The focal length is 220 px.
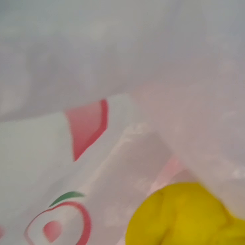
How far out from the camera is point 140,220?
79 mm

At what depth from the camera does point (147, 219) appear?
78mm

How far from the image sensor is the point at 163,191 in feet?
0.267

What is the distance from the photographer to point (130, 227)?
0.081m
